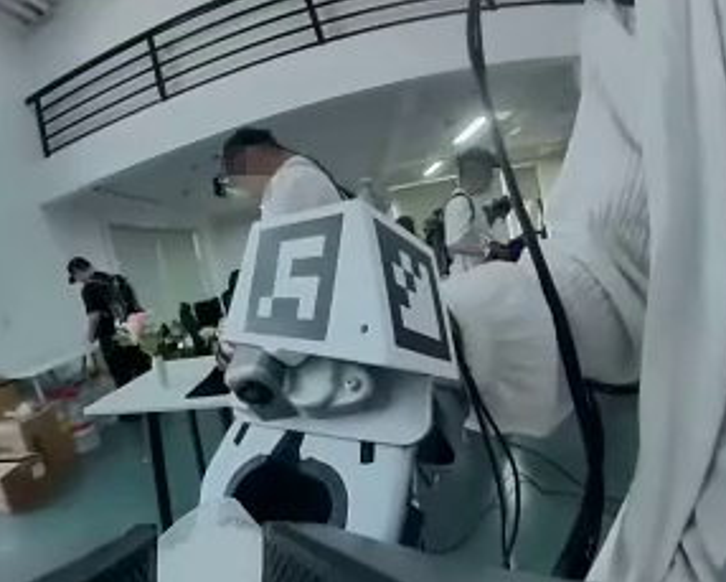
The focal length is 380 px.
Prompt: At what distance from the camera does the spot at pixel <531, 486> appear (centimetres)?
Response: About 197.0 centimetres.

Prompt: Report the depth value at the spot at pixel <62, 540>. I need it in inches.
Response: Roughly 48.9 inches from the viewpoint.

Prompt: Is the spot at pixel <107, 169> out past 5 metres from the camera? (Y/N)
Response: N

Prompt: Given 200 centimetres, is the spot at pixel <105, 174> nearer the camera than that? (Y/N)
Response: N

